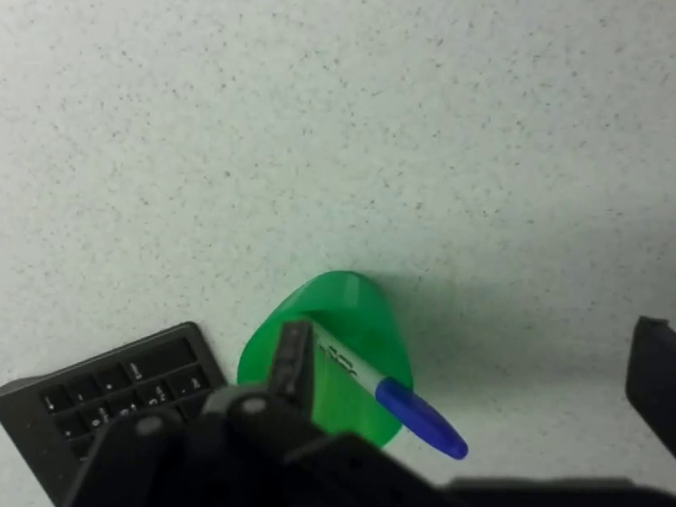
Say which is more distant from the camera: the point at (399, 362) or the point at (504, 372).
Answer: The point at (504, 372) sits farther back.
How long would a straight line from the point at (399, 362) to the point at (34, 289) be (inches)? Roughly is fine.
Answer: I'd say 9 in.
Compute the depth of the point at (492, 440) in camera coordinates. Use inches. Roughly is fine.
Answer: It's about 14 in away.
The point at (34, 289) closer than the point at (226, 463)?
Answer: no
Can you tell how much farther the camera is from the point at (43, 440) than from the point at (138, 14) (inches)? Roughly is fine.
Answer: 3 in behind.
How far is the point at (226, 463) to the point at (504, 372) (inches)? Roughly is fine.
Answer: Approximately 10 in.
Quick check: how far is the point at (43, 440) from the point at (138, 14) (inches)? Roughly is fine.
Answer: It's about 10 in.
